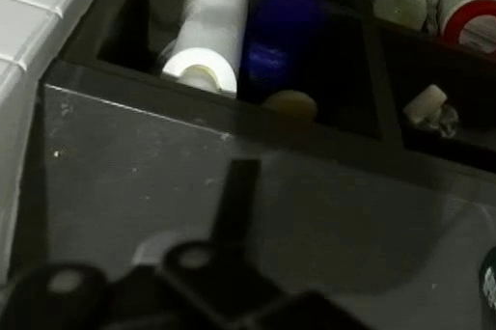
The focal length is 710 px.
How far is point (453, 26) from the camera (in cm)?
95.3
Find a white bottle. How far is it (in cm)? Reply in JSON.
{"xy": [206, 56], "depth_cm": 58.7}
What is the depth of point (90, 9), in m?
0.586
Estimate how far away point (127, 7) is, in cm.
63.4
